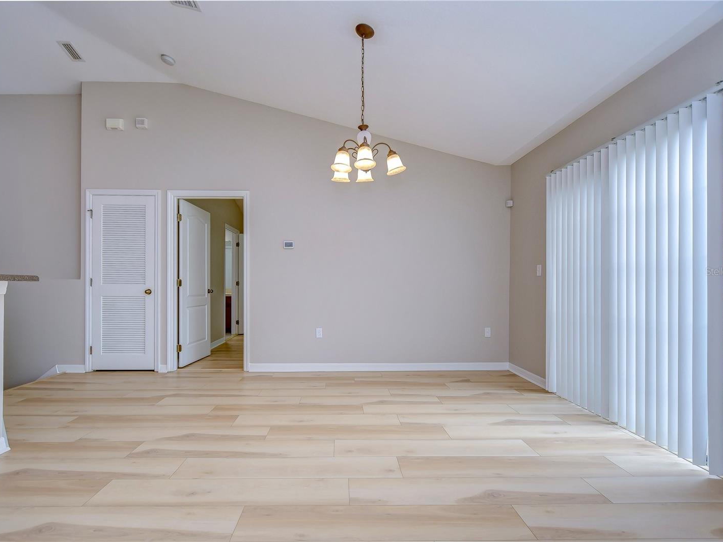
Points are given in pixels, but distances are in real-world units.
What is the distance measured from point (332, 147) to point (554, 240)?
2.73 m

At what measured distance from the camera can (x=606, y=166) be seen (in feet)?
10.3

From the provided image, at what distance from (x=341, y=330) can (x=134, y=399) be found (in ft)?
7.63

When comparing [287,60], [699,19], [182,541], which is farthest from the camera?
[287,60]

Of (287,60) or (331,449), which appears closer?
(331,449)

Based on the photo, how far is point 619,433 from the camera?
9.33ft

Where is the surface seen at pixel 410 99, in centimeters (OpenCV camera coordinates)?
(47, -169, 379)

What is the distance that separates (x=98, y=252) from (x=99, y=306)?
2.17ft

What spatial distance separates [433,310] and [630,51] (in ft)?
10.2

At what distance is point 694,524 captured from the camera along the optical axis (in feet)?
5.81

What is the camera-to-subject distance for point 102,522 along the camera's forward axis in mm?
1658

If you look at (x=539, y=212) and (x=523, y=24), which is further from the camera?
(x=539, y=212)

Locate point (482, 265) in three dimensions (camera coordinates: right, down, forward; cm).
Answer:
(153, -7, 492)

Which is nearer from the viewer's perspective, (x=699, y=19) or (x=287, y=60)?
(x=699, y=19)

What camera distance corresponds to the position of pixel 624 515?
183cm

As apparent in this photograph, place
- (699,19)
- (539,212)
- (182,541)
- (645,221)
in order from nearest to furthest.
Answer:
(182,541) → (699,19) → (645,221) → (539,212)

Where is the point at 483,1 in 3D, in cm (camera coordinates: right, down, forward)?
(77, -171, 247)

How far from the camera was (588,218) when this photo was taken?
3337mm

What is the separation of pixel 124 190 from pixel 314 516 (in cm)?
447

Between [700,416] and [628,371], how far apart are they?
1.96ft

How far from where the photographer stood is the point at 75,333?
4534 millimetres

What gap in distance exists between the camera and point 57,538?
1555 millimetres

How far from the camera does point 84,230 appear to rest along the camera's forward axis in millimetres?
4561
